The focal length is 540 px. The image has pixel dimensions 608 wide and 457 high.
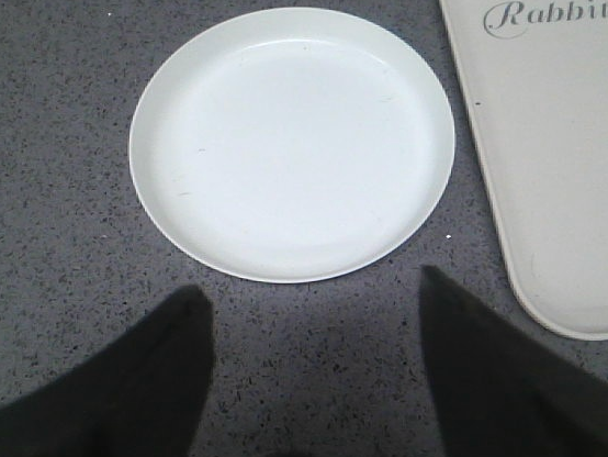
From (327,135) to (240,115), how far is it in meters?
0.057

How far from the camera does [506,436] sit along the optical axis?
0.083 metres

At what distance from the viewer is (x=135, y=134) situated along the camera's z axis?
0.312 meters

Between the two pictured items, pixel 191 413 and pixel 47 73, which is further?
pixel 47 73

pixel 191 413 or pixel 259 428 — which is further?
pixel 259 428

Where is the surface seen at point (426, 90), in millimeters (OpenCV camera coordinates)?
(73, -82, 317)

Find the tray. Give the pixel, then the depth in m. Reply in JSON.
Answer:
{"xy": [575, 152], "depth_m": 0.310}

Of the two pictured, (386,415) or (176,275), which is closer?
(386,415)

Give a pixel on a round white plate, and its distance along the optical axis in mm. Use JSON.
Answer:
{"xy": [291, 140], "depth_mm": 325}

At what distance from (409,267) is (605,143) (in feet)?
0.461

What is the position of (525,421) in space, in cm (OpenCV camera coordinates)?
(3.1, 2.7, 7.8)

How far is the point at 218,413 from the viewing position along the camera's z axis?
0.264 meters

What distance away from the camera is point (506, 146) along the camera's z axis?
0.314 m

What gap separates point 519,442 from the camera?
3.14 inches

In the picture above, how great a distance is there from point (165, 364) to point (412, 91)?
270mm

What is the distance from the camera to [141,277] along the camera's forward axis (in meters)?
0.296

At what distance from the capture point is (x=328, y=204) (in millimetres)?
304

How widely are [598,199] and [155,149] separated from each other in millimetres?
254

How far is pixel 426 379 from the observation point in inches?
10.50
